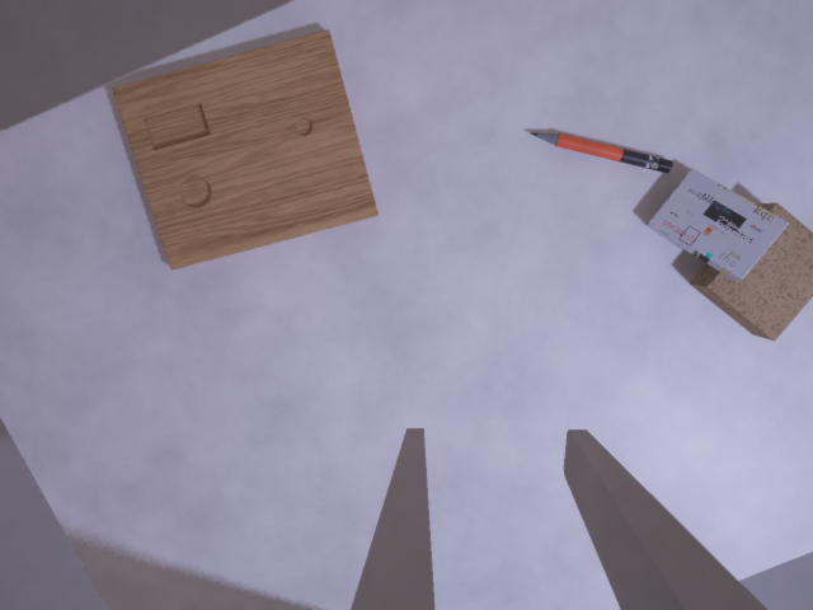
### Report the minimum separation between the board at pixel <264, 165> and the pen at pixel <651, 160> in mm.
118

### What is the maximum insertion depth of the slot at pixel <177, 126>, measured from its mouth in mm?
5

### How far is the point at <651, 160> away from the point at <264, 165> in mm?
270

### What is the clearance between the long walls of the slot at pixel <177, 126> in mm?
21

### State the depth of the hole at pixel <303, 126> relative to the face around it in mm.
3

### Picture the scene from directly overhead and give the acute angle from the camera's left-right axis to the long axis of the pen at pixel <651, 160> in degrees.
13

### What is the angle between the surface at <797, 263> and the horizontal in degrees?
0

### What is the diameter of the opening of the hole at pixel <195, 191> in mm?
22

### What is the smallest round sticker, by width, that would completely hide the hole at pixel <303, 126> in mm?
12

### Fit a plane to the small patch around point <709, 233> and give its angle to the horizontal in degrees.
25

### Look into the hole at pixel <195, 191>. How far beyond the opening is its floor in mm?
4

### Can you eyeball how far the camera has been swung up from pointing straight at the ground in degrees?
8

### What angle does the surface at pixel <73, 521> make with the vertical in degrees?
90

